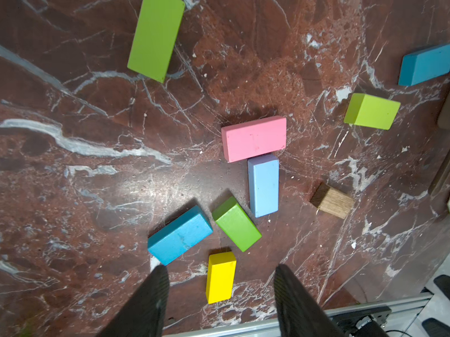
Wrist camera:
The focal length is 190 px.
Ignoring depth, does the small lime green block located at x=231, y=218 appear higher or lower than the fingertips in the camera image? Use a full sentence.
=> The small lime green block located at x=231, y=218 is higher in the camera image.
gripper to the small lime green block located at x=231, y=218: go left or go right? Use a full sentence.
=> Measured against the claw, the small lime green block located at x=231, y=218 lies right.
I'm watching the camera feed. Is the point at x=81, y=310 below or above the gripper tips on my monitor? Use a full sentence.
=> The point at x=81, y=310 appears below the gripper tips in the photo.
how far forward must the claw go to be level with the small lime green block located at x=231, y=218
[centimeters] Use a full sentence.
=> Ignoring sideways offset, the small lime green block located at x=231, y=218 is ahead of the fingertips along the gripper's axis by 9.2 cm.
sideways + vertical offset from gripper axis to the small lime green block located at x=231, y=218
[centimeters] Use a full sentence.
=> The alignment correction needed for the small lime green block located at x=231, y=218 in the gripper's own frame is 1.0 cm to the right and 4.5 cm down.
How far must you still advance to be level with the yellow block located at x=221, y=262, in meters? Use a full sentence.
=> Looking down the gripper's axis, the fingertips are behind the yellow block located at x=221, y=262 by 0.086 m.
